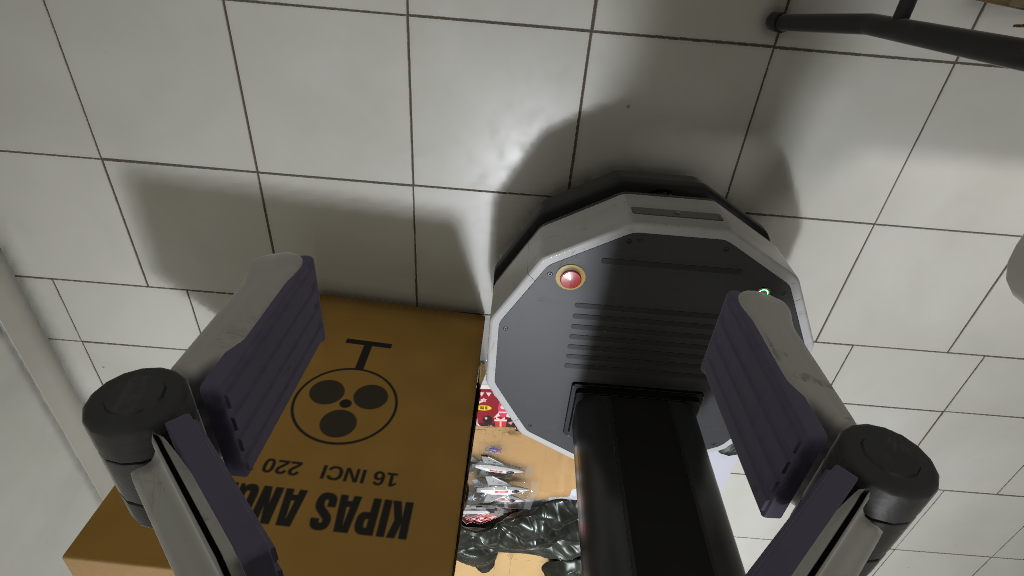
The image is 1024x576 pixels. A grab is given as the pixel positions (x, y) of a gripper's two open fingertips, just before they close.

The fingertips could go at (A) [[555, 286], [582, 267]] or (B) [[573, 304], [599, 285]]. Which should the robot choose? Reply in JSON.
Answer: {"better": "A", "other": "misses"}

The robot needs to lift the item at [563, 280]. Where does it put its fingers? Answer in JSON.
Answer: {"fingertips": [[553, 279], [589, 276]]}

